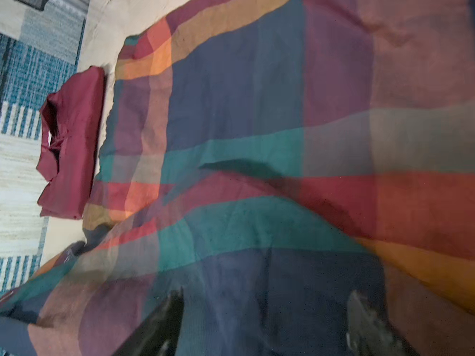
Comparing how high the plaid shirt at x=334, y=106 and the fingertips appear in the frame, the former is higher.
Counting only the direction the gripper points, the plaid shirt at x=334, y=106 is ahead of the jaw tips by 10 cm.
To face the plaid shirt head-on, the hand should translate 5 cm right and 5 cm up.
